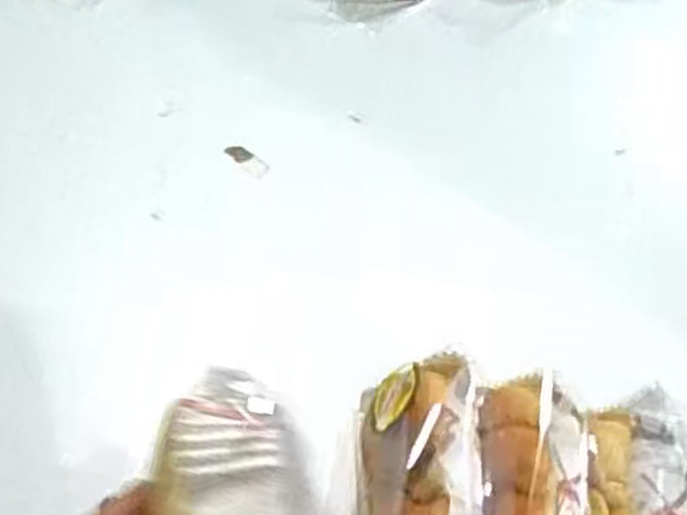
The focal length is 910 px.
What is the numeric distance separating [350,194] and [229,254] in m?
0.089

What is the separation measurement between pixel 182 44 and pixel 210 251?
18.1cm

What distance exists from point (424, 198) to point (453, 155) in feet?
0.132

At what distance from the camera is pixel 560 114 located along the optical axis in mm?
628

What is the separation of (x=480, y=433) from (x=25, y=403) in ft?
0.878

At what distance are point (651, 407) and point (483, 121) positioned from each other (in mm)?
256

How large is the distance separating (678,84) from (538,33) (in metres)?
0.107

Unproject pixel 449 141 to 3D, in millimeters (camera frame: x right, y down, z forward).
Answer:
(71, -79, 622)

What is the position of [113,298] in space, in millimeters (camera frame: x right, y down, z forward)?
(-143, 25, 556)

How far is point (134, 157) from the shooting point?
59.8 cm

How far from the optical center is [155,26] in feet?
2.229

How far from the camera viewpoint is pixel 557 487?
40.7cm

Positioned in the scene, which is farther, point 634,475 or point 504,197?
point 504,197

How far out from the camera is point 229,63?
2.146 ft

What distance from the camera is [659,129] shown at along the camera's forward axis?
61.0 centimetres

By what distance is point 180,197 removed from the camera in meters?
0.589

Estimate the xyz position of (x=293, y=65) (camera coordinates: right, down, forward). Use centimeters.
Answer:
(-3.7, -13.8, 65.1)

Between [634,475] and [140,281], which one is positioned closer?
[634,475]

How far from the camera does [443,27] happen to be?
680 millimetres

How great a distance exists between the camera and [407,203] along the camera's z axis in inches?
23.50
